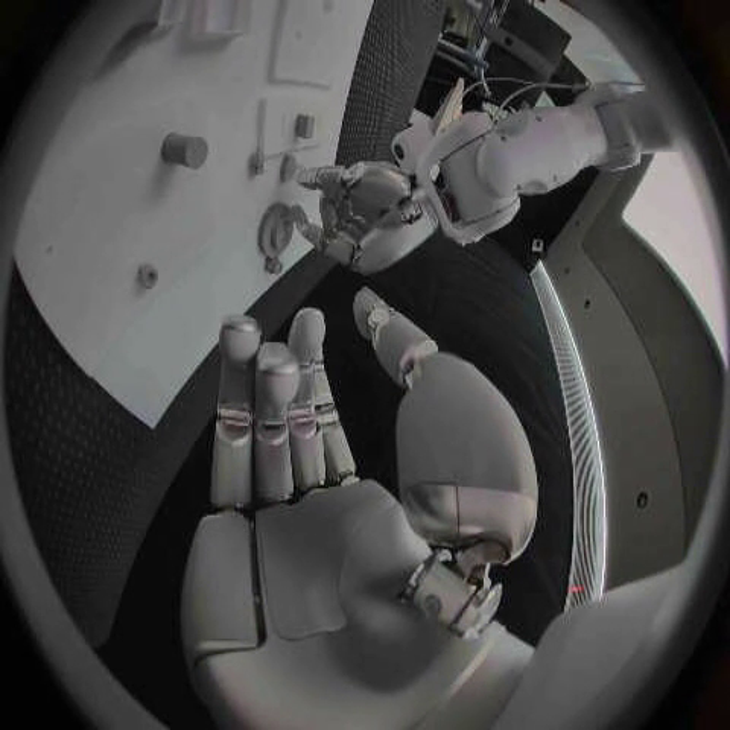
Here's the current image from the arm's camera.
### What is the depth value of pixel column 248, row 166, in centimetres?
14.5

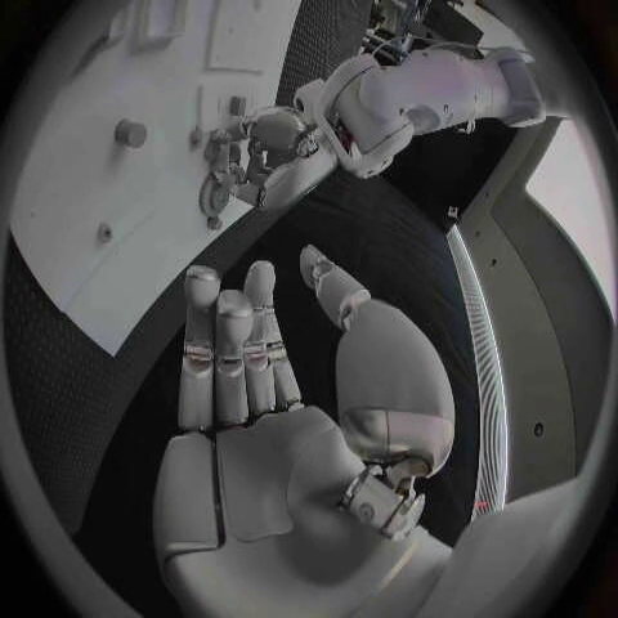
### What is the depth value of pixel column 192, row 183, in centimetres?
17.7

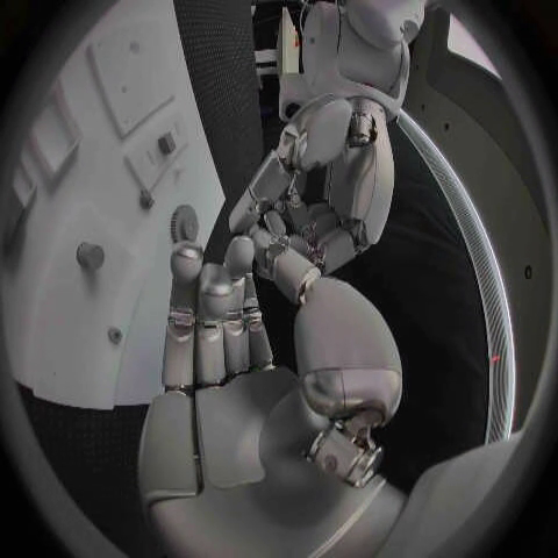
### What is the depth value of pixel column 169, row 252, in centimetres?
20.5

